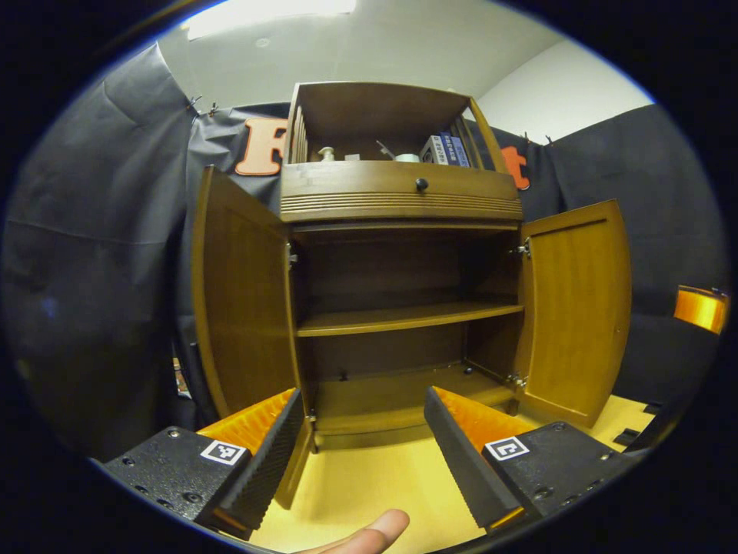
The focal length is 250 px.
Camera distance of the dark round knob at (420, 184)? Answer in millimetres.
442 mm from the camera.

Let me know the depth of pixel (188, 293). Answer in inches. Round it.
I'd say 22 in.

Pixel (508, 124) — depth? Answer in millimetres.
Estimated at 922 mm.

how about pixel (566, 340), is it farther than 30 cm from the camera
yep

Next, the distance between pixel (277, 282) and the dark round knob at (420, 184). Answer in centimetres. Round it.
About 33 cm, straight-line.

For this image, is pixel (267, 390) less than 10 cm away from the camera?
nope

